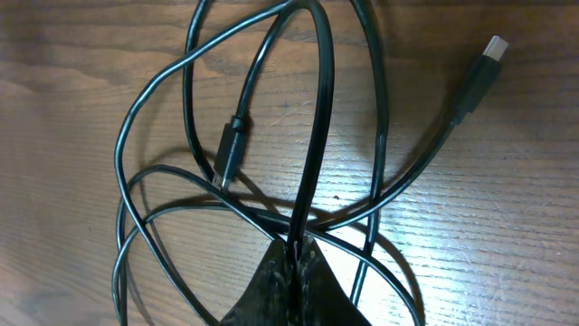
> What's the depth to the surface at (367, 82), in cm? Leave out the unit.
13.2
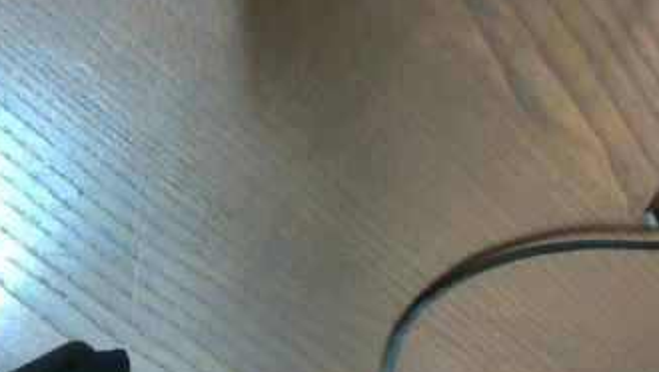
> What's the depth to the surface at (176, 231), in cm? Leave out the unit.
24.8
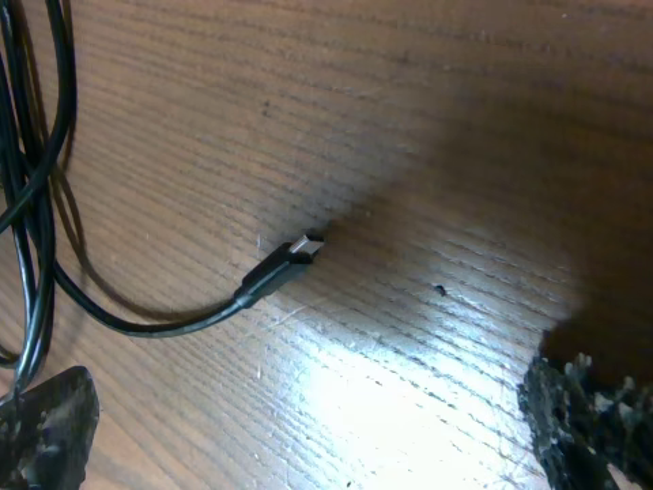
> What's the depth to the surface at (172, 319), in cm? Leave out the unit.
14.8
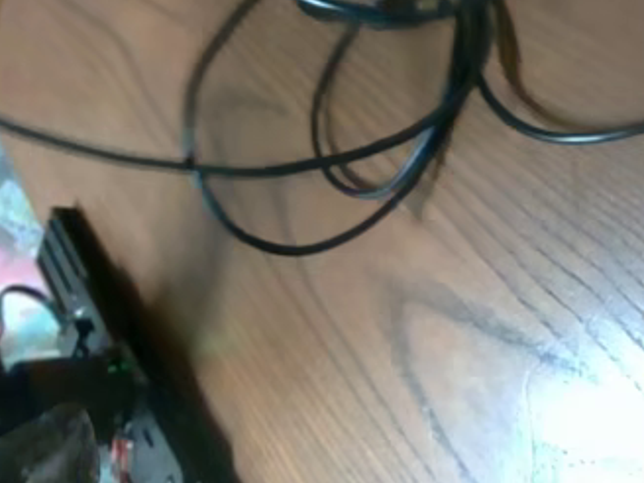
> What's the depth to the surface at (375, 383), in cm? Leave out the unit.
30.7
